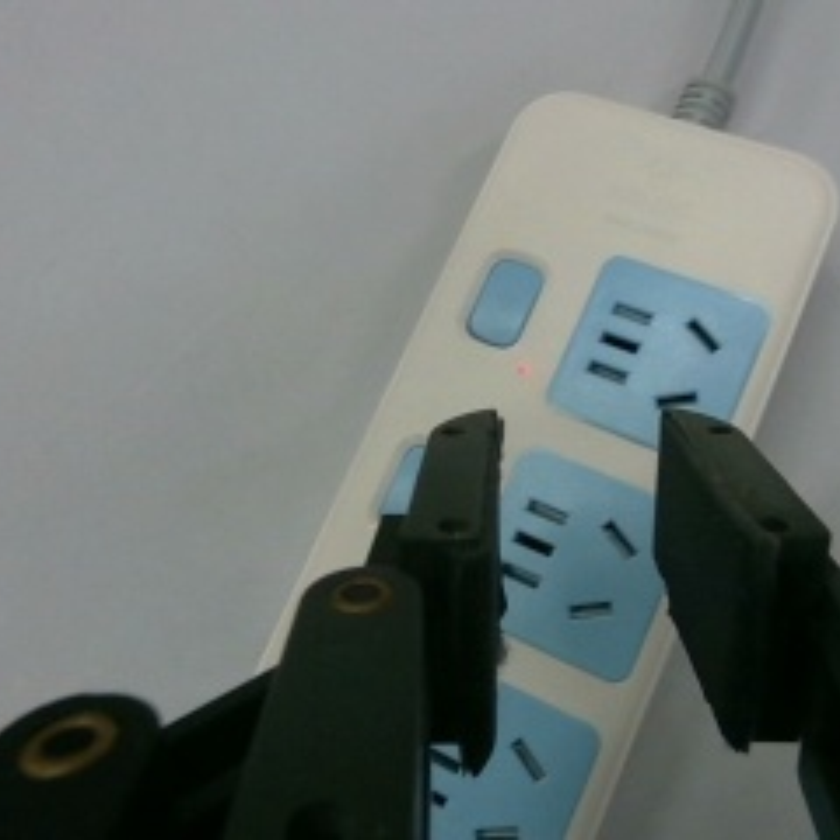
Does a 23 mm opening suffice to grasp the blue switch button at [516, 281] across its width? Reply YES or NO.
YES
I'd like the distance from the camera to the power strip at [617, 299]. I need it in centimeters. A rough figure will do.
15 cm
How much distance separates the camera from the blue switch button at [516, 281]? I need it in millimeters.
156 mm
